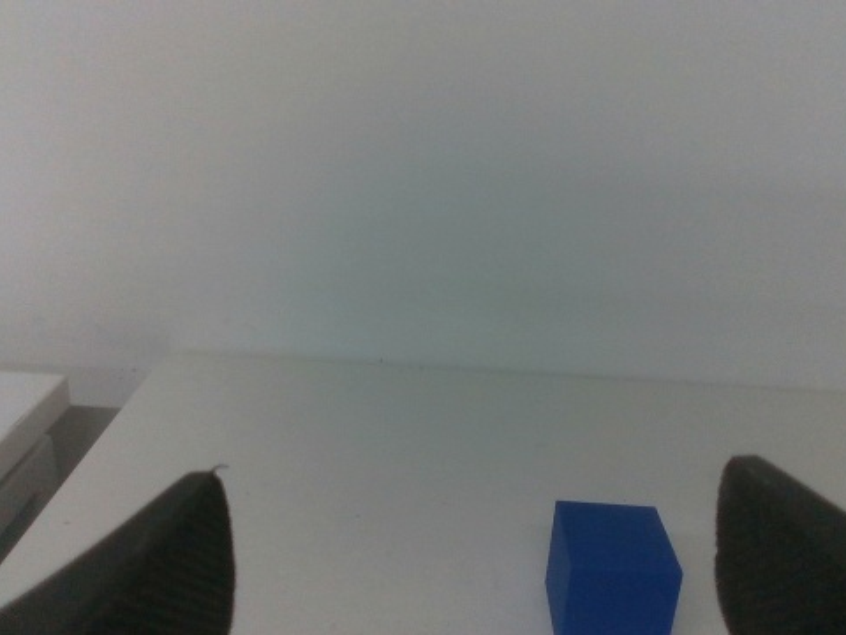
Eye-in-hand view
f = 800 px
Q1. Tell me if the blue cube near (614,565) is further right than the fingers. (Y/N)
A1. Y.

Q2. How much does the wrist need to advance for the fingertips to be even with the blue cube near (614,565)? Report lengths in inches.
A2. 7.4 in.

